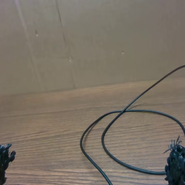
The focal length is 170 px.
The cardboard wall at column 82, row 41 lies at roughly 58.3 cm from the camera.
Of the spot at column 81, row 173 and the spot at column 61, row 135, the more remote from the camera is the spot at column 61, row 135.
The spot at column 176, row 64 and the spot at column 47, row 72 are 47.1 cm apart.
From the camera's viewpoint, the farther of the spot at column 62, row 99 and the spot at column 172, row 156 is the spot at column 62, row 99.
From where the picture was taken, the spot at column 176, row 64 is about 57.6 cm away.
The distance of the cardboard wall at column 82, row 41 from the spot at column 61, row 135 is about 33.4 cm.
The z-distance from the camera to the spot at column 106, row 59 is 60.0 cm.
